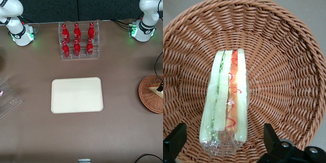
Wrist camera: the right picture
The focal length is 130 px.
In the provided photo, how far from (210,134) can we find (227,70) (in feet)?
0.300

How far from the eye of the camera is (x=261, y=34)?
242mm

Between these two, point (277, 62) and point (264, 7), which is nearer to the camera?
point (264, 7)

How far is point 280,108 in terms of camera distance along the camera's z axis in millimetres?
259

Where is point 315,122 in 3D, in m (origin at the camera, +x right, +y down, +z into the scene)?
(0.115, 0.066, 0.219)

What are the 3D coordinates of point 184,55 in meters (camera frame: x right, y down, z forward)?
(-0.107, -0.047, 0.231)

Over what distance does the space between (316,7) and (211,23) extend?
0.671ft

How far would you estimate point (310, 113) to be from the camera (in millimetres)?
230

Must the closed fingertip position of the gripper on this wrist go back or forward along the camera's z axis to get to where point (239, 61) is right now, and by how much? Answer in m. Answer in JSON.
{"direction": "forward", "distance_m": 0.041}

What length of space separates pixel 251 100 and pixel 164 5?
0.782 ft

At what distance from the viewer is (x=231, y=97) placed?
0.162 meters

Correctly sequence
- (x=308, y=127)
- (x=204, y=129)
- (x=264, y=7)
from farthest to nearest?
(x=308, y=127), (x=264, y=7), (x=204, y=129)

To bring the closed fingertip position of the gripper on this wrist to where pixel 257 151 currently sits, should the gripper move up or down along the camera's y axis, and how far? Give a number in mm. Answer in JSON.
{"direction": "down", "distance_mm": 74}

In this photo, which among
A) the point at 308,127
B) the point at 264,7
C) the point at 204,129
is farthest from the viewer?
the point at 308,127

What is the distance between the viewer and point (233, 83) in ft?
0.573

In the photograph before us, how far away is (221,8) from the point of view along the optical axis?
7.85 inches

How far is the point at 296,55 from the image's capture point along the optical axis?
0.236 metres

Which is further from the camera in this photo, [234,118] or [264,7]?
[264,7]

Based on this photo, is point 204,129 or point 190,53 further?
point 190,53

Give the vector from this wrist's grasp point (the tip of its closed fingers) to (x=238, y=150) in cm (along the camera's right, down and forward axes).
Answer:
(1.2, 7.6, 8.4)

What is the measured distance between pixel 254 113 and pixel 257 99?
0.089ft

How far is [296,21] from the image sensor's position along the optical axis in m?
0.205

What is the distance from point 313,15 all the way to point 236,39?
0.159 metres

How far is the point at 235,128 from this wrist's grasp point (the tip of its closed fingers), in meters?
0.025

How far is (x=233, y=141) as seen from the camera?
5.40 inches

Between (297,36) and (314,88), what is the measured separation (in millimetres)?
90

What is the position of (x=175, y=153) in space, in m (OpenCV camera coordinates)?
(-0.064, 0.067, 0.116)
